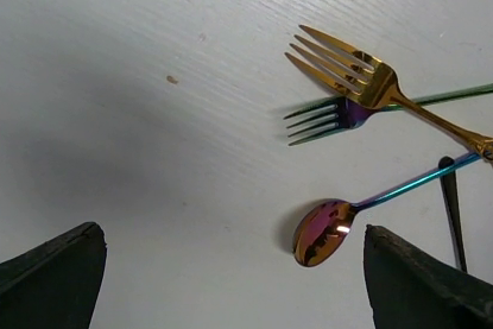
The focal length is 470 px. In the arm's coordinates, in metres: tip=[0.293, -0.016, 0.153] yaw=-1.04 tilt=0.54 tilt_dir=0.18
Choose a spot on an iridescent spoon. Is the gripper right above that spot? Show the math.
Iridescent spoon: pixel (324, 226)
Spot straight below the gripper: (193, 122)
Error right in the picture ≈ 0.081 m
Error up in the picture ≈ -0.068 m
Picture right, in the arm's axes = (cos(yaw), sin(yaw)) = (cos(-1.04), sin(-1.04)) = (0.506, -0.862)
Picture up, in the arm's axes = (-sin(yaw), cos(yaw)) = (0.862, 0.506)
Move = error right * picture right + error up * picture up = 0.081 * (0.506, -0.862) + (-0.068) * (0.862, 0.506) = (-0.018, -0.104) m
Goal = tip + move = (0.293, -0.016) + (-0.018, -0.104) = (0.275, -0.120) m
Length of the move = sqrt((-0.018)^2 + (-0.104)^2) = 0.106 m
Lined up (within 0.02 m)? 0.106 >= 0.02, so no
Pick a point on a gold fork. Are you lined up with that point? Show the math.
Gold fork: pixel (361, 77)
Spot straight below the gripper: (193, 122)
Error right in the picture ≈ 0.098 m
Error up in the picture ≈ 0.026 m
Picture right, in the arm's axes = (cos(yaw), sin(yaw)) = (cos(-1.04), sin(-1.04)) = (0.506, -0.862)
Picture up, in the arm's axes = (-sin(yaw), cos(yaw)) = (0.862, 0.506)
Move = error right * picture right + error up * picture up = 0.098 * (0.506, -0.862) + 0.026 * (0.862, 0.506) = (0.072, -0.071) m
Goal = tip + move = (0.293, -0.016) + (0.072, -0.071) = (0.365, -0.087) m
Length of the move = sqrt(0.072^2 + (-0.071)^2) = 0.101 m
Lined up (within 0.02 m)? 0.101 >= 0.02, so no
